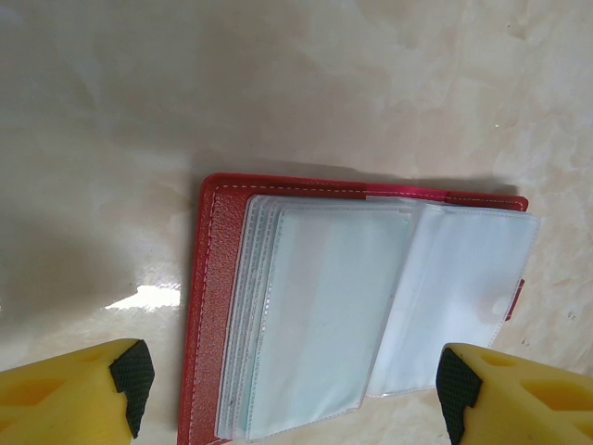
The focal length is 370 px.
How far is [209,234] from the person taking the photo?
10.5 centimetres

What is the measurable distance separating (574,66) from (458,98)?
0.236 ft

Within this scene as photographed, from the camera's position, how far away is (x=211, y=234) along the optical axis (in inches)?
4.13

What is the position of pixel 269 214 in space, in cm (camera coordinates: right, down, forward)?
(-0.6, -0.3, 10.7)

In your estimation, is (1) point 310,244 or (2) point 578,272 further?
(2) point 578,272

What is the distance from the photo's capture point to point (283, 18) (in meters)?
0.099

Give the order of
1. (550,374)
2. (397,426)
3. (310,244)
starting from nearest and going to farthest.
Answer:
(550,374), (310,244), (397,426)

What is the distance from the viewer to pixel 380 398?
189 millimetres

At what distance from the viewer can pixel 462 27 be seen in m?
0.127

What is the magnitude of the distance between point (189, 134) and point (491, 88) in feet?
0.397

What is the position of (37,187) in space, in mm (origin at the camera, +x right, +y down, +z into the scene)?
(-61, -9, 87)

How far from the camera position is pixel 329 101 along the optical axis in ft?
0.375

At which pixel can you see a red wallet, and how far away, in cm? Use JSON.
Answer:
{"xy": [208, 279], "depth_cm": 11.0}

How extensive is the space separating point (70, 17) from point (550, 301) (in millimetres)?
291

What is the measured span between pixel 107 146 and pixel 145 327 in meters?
0.057

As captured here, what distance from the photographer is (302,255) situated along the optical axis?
11.6 centimetres

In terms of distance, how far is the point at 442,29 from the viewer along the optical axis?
124 millimetres

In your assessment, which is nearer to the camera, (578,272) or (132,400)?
(132,400)
